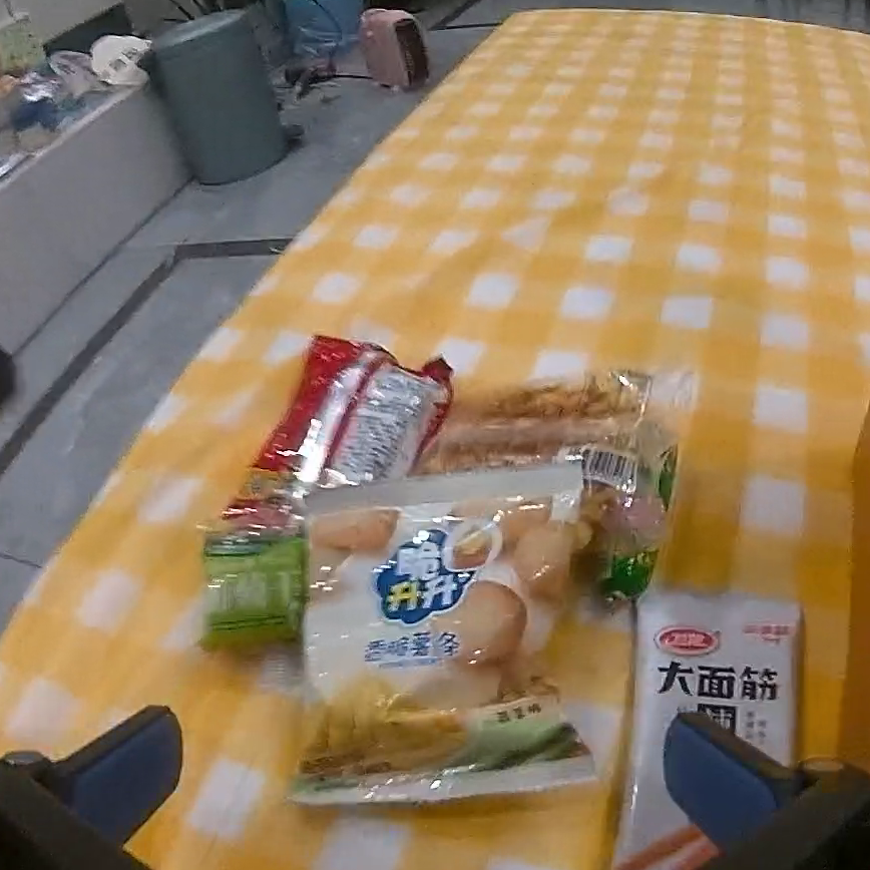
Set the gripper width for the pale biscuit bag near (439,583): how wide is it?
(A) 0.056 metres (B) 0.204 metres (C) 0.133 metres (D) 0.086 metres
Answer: (D) 0.086 metres
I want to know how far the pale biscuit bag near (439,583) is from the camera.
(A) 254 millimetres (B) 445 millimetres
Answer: (A) 254 millimetres
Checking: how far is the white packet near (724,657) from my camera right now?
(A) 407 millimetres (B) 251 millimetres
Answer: (B) 251 millimetres
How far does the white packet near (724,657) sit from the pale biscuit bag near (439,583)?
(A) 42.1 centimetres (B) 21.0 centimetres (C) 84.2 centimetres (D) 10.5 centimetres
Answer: (D) 10.5 centimetres
